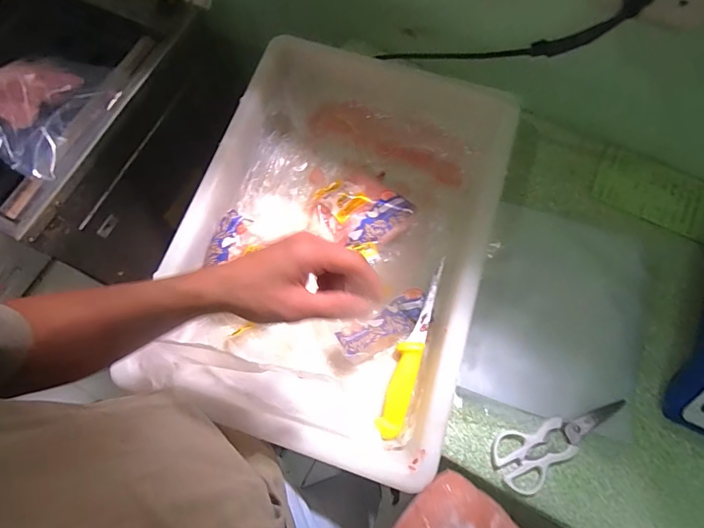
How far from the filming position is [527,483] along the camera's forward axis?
53.2cm

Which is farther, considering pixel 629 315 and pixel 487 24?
pixel 487 24

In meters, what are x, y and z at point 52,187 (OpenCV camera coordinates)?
(-0.480, -0.123, 0.646)

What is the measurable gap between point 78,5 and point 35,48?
0.420 ft

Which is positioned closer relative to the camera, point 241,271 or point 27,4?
point 241,271

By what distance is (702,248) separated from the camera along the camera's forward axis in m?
0.642

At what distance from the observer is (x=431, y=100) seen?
2.198 feet

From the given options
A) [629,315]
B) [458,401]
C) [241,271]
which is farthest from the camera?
[629,315]

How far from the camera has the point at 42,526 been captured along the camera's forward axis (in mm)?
222

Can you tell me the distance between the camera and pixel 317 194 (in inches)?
25.53

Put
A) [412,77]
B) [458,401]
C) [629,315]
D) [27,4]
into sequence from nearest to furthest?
1. [458,401]
2. [629,315]
3. [412,77]
4. [27,4]

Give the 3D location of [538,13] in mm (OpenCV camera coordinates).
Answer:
(327, -439, 714)

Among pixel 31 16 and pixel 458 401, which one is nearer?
pixel 458 401

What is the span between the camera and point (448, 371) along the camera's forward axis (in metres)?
0.509

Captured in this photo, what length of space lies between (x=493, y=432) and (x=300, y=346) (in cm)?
28.9

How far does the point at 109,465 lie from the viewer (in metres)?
0.297

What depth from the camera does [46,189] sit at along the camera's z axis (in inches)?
25.54

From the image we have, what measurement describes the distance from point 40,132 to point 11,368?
20.64 inches

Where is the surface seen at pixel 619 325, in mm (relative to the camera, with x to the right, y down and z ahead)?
(393, 91, 601)

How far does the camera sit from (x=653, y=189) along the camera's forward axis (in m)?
0.669

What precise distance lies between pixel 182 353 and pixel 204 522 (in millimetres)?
193

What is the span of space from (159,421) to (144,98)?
0.567 m

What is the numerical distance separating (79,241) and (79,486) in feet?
1.877
